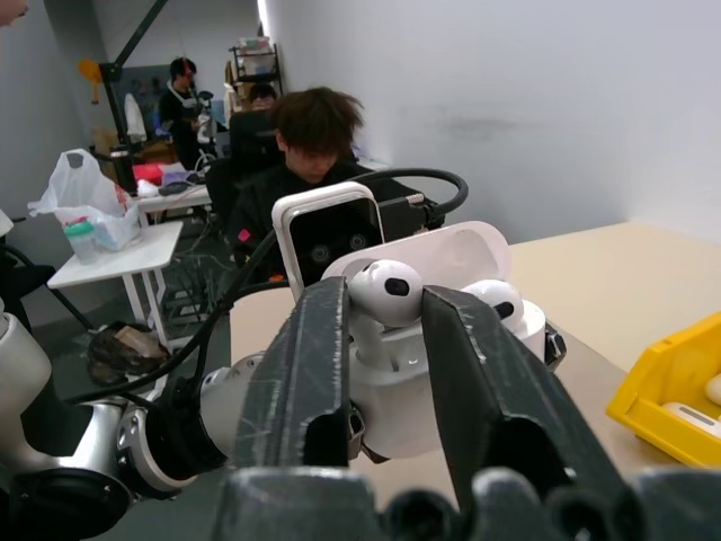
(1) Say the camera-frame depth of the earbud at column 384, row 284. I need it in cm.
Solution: 10.0
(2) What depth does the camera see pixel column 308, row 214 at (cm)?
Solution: 18.9
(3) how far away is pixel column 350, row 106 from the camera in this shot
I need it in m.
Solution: 1.072
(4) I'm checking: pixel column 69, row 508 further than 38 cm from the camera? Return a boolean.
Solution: false
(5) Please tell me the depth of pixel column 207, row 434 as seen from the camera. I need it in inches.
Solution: 10.7
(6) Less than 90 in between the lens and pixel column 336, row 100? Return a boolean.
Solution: true
